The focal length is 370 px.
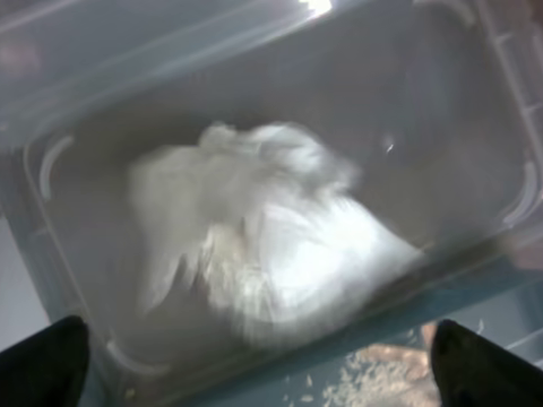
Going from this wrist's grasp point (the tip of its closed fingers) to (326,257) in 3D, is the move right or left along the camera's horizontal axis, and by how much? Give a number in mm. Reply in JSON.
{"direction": "right", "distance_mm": 34}

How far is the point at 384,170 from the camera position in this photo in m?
0.224

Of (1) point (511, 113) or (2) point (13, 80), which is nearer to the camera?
(2) point (13, 80)

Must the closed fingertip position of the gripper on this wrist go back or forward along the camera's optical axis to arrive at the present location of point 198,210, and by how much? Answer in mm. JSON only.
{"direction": "forward", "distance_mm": 119}

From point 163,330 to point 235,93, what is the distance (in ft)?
0.485

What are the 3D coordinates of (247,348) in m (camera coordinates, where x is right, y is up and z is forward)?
(-0.015, -0.086, 0.217)

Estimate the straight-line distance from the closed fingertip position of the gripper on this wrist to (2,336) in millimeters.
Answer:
127

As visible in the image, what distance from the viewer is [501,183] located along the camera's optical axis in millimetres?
229

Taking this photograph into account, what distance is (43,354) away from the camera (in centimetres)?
7.0

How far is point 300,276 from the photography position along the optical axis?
20.7 cm

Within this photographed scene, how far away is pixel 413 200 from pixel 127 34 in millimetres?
180

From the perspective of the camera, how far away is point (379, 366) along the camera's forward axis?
22.3cm

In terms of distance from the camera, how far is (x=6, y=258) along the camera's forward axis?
0.173 metres

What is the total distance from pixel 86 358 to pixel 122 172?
0.481 feet

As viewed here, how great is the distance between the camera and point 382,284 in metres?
0.217

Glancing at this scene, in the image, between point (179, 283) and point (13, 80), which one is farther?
point (179, 283)

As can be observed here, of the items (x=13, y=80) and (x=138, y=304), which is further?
(x=138, y=304)

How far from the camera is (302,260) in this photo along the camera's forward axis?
206 millimetres

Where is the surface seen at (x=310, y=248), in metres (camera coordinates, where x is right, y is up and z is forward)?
(0.021, -0.025, 0.205)

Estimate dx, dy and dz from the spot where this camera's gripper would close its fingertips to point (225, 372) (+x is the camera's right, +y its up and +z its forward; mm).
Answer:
(-23, -65, 120)

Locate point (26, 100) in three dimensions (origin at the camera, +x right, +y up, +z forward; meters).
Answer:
(-0.123, 0.052, 0.179)

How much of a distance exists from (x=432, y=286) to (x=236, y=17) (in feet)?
0.628

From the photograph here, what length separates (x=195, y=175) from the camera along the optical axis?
0.214m

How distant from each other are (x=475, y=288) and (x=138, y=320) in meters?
0.202

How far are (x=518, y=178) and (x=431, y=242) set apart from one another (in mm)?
68
